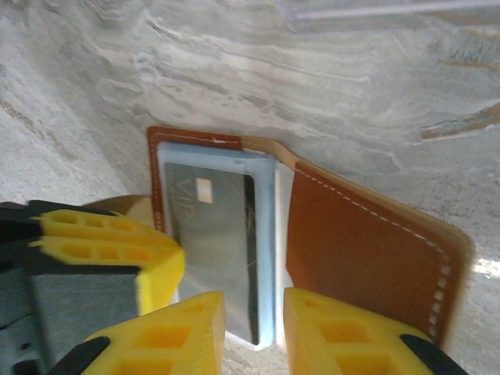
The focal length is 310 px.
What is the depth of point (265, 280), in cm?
13.4
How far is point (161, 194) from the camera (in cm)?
16.1
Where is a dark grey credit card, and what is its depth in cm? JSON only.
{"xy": [211, 202], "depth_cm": 13.7}
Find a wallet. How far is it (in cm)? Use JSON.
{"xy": [365, 250], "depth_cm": 8.7}
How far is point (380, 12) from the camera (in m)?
0.095
